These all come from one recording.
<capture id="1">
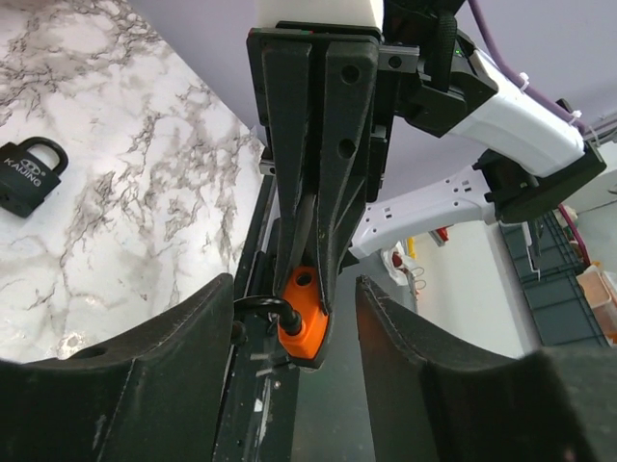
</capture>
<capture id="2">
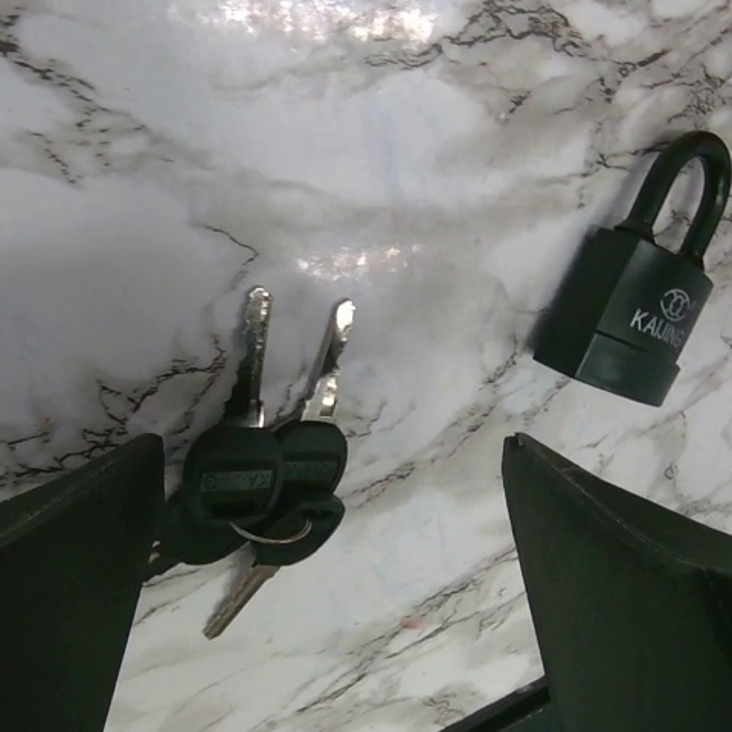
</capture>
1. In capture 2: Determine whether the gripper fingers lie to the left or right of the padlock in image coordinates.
left
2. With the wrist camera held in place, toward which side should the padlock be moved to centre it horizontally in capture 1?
right
